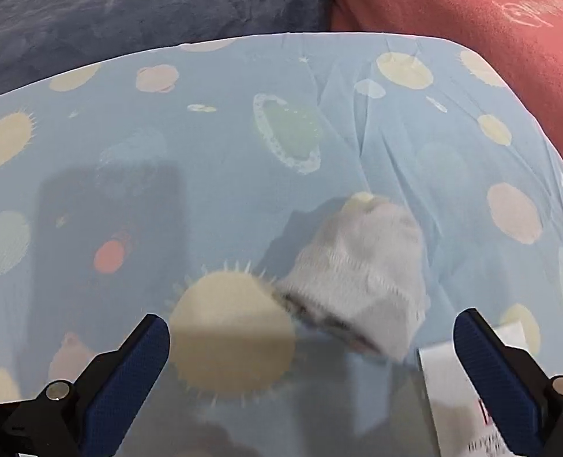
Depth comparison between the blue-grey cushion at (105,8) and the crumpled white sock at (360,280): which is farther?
The blue-grey cushion
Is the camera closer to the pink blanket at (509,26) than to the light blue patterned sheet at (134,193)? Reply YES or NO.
NO
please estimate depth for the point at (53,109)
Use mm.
227 mm
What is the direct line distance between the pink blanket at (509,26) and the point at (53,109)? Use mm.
449 mm
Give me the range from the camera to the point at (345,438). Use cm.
14.0 cm
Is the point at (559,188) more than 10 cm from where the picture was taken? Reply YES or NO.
YES
